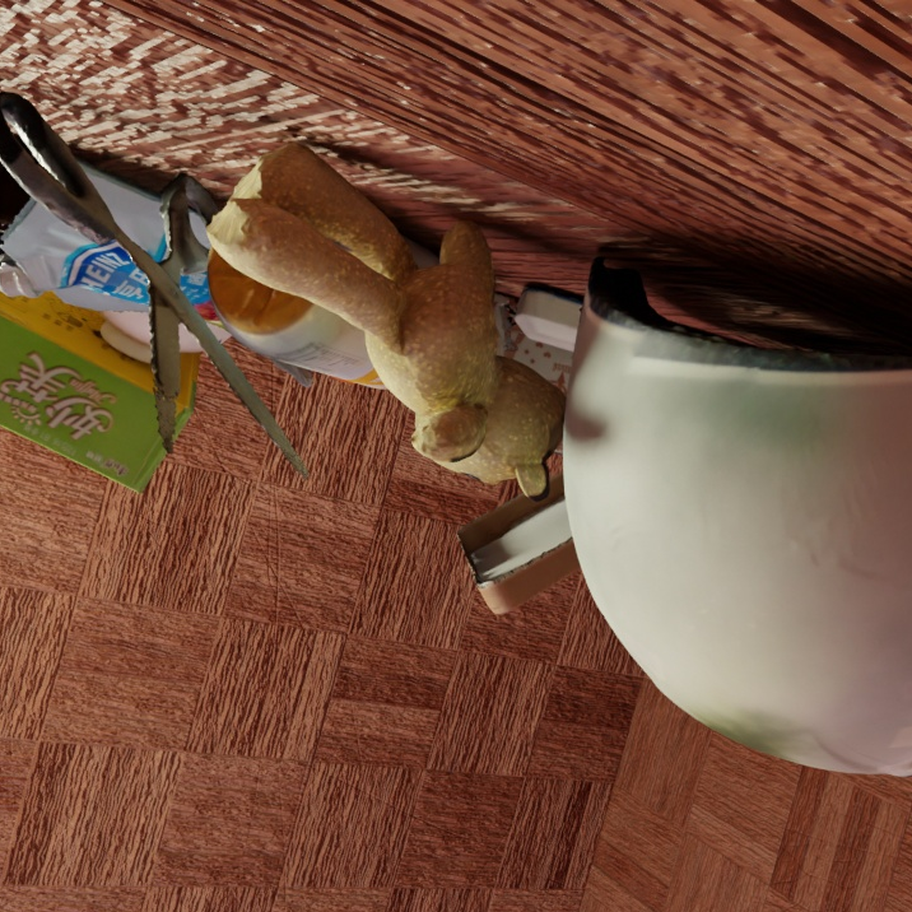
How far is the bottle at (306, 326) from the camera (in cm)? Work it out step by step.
Endpoints: (211, 291), (383, 387)
Actual size ≈ 8.7 cm
Size in the image = √((383 - 211)² + (387 - 291)²) = 197 px
Focal length ≈ 1170 px
Distance from the camera = focal length · actual size / size in the image = 1170 · 8.7 / 197 = 51.7 cm
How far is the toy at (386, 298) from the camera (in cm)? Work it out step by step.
Endpoints: (262, 158), (558, 447)
Actual size ≈ 14.4 cm
Size in the image = √((558 - 262)² + (447 - 158)²) = 414 px
Distance from the camera = focal length · actual size / size in the image = 1170 · 14.4 / 414 = 40.7 cm
